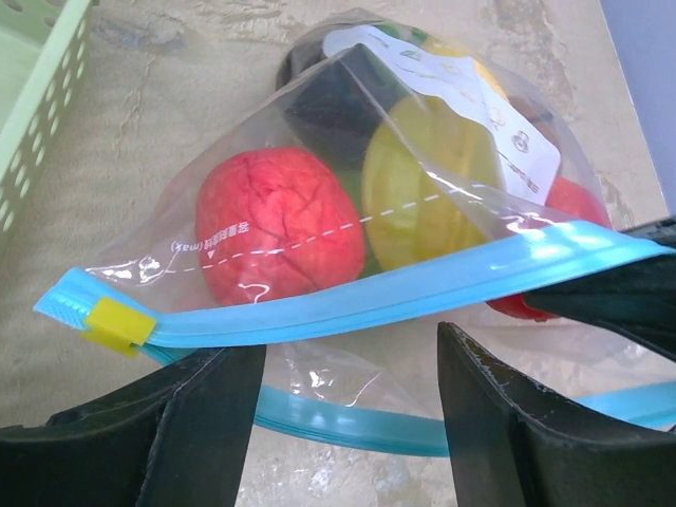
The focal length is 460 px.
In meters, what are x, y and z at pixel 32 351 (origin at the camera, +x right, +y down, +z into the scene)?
(-0.129, 0.041, 0.201)

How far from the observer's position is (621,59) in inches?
20.69

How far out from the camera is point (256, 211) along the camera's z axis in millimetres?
161

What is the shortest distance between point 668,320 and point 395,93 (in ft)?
0.388

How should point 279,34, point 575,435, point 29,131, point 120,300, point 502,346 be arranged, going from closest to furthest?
point 575,435, point 120,300, point 29,131, point 279,34, point 502,346

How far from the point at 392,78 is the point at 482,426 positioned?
0.133 m

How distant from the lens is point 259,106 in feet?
0.873

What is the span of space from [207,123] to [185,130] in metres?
0.013

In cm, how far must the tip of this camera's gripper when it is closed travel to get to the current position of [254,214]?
5.2

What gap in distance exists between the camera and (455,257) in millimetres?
108

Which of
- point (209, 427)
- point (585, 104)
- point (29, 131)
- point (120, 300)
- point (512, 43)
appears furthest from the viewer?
point (585, 104)

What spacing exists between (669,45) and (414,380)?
0.493 metres

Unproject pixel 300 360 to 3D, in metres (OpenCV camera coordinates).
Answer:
(-0.020, 0.059, 0.253)

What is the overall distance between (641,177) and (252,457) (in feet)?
1.498

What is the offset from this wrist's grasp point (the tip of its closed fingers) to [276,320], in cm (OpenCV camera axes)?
(-1.9, -0.9, -3.6)

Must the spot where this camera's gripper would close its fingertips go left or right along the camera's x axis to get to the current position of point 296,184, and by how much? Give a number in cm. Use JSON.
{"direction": "left", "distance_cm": 1.9}

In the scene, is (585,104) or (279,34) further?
(585,104)

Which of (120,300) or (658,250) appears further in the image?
(120,300)

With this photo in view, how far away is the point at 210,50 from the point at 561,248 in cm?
23.6

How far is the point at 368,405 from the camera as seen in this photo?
0.863 feet

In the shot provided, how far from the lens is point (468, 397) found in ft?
0.322

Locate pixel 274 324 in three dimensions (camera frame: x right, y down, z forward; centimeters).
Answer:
(-1.5, 1.7, 11.2)

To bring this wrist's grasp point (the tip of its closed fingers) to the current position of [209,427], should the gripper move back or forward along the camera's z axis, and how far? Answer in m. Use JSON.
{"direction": "back", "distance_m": 0.049}

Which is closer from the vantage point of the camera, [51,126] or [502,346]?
[51,126]

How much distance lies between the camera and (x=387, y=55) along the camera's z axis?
17.8 centimetres

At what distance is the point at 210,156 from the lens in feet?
0.802

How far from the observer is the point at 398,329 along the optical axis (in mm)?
282
